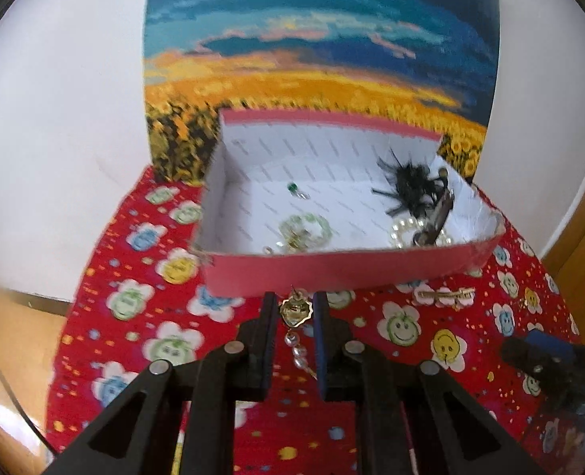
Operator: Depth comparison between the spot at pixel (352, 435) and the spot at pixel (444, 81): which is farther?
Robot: I think the spot at pixel (444, 81).
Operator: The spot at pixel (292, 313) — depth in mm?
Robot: I'd estimate 122 millimeters.
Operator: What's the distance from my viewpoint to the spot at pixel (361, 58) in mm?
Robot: The depth is 217 millimeters.
